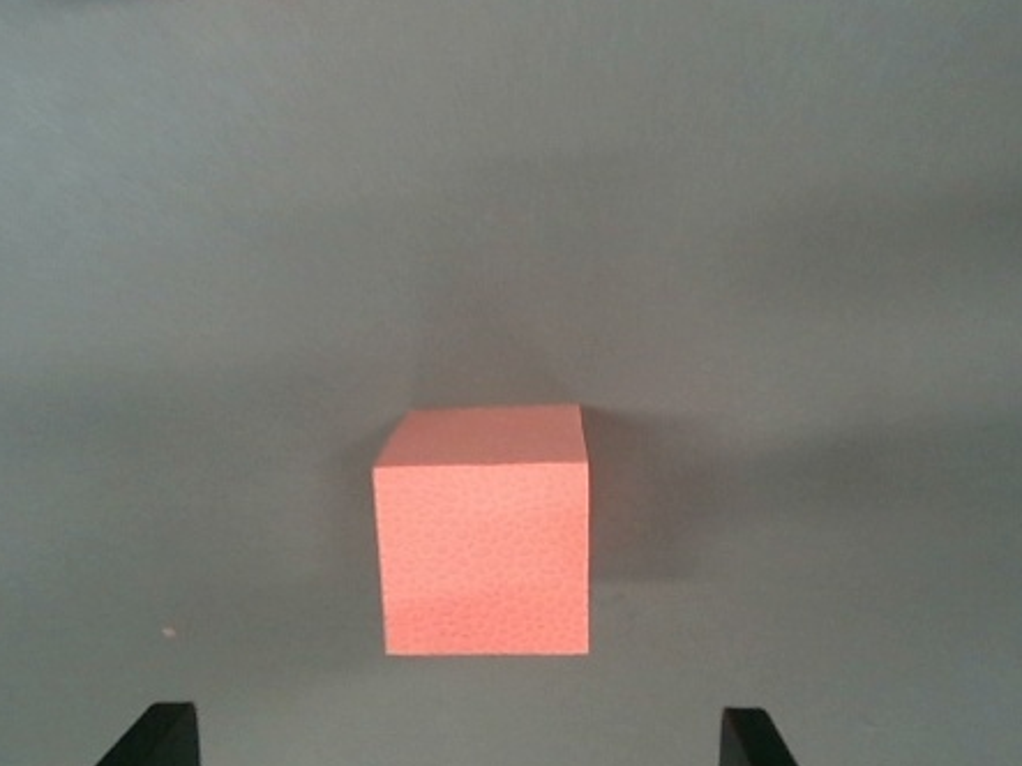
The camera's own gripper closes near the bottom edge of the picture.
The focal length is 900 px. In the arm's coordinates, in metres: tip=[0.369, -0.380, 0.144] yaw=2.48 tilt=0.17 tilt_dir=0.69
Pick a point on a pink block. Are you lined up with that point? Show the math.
Pink block: at (478, 485)
Going straight down, the gripper lands at: (489, 565)
Offset right in the image ~ -0.003 m
Offset up in the image ~ 0.023 m
Image right, in the arm's axes = (cos(yaw), sin(yaw)) = (cos(2.48), sin(2.48)) = (-0.789, 0.614)
Image up, in the arm's axes = (-sin(yaw), cos(yaw)) = (-0.614, -0.789)
Move = offset right * image right + offset up * image up = -0.003 * (-0.789, 0.614) + 0.023 * (-0.614, -0.789) = (-0.012, -0.020) m
New position = tip + move = (0.369, -0.380) + (-0.012, -0.020) = (0.357, -0.400) m
Length of the move = sqrt((-0.012)**2 + (-0.020)**2) = 0.023 m
Lined up (within 0.02 m)? 0.023 >= 0.02, so no
